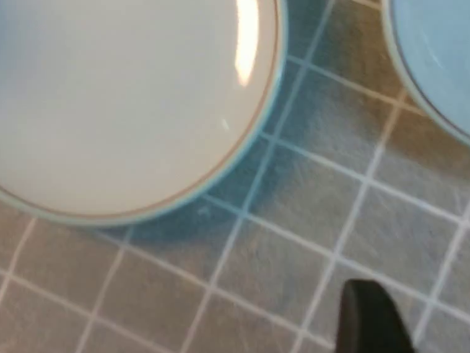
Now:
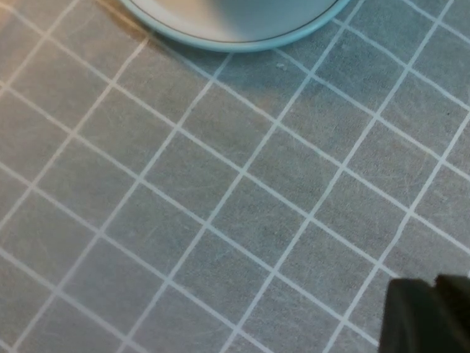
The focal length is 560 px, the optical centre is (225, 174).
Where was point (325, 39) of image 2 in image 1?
[253, 162]
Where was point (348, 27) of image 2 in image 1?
[280, 141]
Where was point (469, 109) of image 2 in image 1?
[461, 221]
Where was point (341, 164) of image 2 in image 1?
[299, 326]
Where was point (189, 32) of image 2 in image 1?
[74, 210]
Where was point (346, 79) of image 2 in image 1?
[289, 212]
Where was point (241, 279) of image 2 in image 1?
out of view
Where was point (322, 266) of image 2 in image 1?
out of view
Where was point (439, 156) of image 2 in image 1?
[427, 293]
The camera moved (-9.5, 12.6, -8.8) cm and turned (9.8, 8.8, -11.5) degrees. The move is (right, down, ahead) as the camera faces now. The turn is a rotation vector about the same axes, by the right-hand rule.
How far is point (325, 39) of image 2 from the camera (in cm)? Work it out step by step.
Match in image 1: (253, 162)
Lens distortion: small
Without the rotation = (253, 162) rotated by (-9.8, -8.8, 11.5) degrees = (159, 255)
Disparity in y = 255 - 39 = 216 px
Pixels from centre = 255 - 174 = 81 px
Depth = (focal length · move down - pixels from centre · move ahead) / disparity = (560 · 12.6 - 81 · (-8.8)) / 216 = (7056 - (-712.8)) / 216 = 7768.8 / 216 = 36.0 cm
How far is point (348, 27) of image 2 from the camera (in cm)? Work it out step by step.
Match in image 1: (280, 141)
Lens distortion: small
Without the rotation = (280, 141) rotated by (-9.8, -8.8, 11.5) degrees = (190, 240)
Disparity in y = 240 - 27 = 213 px
Pixels from centre = 240 - 174 = 66 px
Depth = (focal length · move down - pixels from centre · move ahead) / disparity = (560 · 12.6 - 66 · (-8.8)) / 213 = (7056 - (-580.8)) / 213 = 7636.8 / 213 = 35.9 cm
